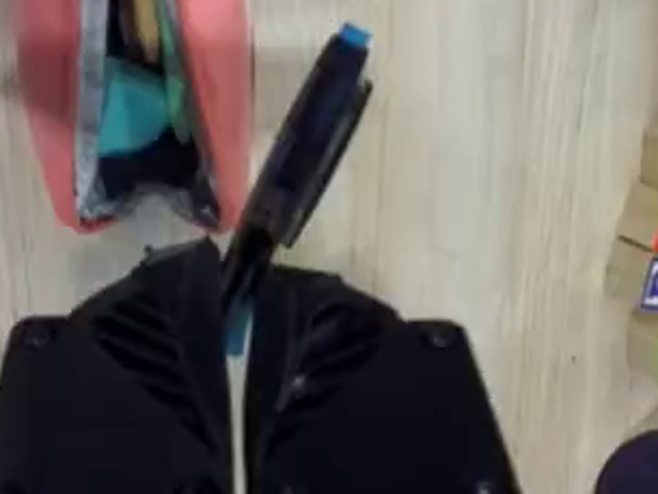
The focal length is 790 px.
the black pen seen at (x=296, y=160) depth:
19 cm.
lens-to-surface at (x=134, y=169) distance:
33 cm.
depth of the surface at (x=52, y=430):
13 cm.
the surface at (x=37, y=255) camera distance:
36 cm.
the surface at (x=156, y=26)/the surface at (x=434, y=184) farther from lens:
The surface at (x=434, y=184).
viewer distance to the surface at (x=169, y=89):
33 cm.
